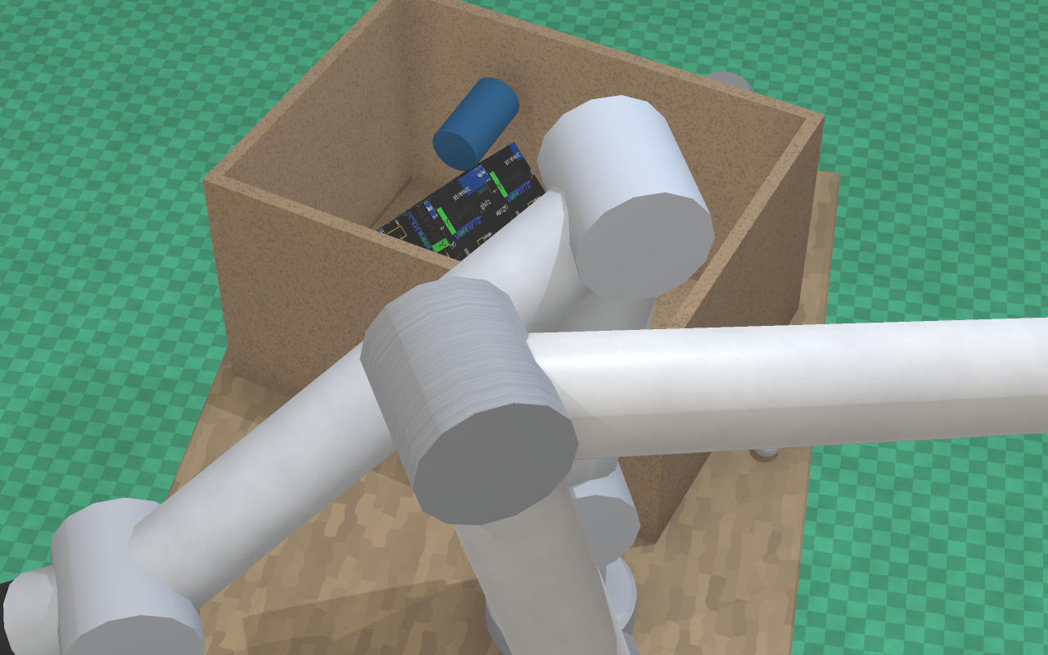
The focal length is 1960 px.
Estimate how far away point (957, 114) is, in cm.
307.4
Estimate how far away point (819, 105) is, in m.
3.090
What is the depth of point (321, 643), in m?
1.482
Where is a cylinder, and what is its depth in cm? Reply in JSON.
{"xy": [476, 124], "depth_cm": 164.7}
